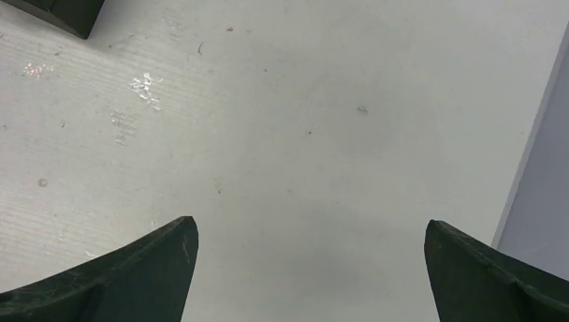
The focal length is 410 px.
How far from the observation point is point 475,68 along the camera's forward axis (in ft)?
1.26

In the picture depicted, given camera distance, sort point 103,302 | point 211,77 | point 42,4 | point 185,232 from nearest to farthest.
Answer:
point 103,302 → point 185,232 → point 42,4 → point 211,77

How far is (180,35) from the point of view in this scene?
1.087 ft

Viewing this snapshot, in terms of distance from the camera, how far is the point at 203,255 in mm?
345

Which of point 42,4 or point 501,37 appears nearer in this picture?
point 42,4

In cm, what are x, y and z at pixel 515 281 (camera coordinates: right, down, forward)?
(4.9, 2.5, 8.0)

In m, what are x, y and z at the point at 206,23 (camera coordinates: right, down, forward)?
(-0.062, -0.109, 0.334)

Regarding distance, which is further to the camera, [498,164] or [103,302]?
[498,164]

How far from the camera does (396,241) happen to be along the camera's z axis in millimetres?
378

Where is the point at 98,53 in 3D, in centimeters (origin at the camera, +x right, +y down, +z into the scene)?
(-14.0, -8.1, 32.1)

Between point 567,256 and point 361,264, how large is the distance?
19.7 centimetres

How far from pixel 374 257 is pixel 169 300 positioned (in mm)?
284

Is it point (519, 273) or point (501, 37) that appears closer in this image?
point (519, 273)

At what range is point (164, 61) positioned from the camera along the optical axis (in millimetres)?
330

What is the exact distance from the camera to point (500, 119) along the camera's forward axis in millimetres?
392

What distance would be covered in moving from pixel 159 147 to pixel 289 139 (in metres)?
0.11

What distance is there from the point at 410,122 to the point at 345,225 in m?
0.11

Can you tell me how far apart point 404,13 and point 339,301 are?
10.70 inches

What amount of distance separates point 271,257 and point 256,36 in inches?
7.42

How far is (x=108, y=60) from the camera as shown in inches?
12.70

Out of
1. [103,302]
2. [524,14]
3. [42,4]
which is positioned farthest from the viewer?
[524,14]

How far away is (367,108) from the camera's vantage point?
365mm

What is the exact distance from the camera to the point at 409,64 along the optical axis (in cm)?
37.0
